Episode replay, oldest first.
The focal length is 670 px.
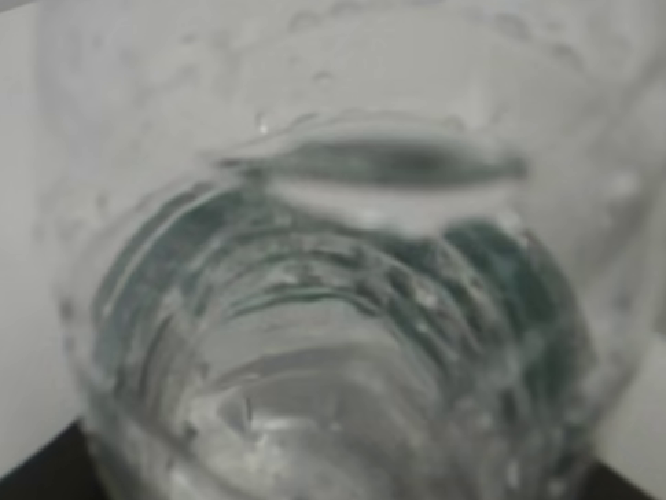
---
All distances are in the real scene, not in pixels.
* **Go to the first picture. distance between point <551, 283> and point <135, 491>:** 14.6 centimeters
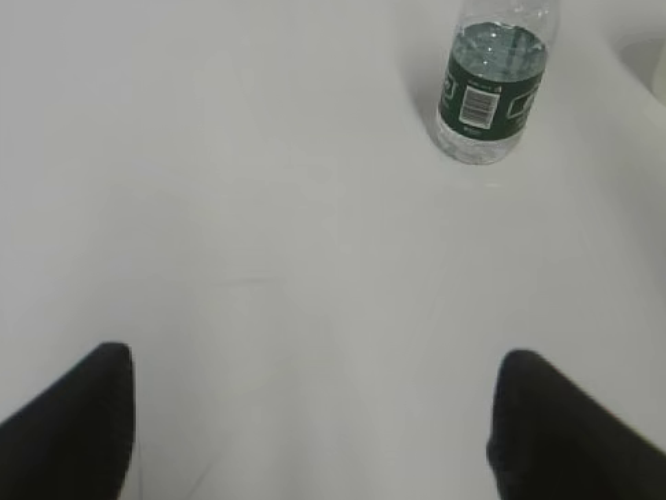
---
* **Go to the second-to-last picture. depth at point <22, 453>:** 16.2 centimeters
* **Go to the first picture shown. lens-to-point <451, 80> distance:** 30.2 centimeters
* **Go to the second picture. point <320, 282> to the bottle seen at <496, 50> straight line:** 17.0 centimeters
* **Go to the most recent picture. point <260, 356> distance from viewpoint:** 37.8 centimeters
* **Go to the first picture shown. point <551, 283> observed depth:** 20.2 centimeters
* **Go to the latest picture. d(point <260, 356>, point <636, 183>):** 27.2 centimeters
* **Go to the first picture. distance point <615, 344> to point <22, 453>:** 15.2 centimeters
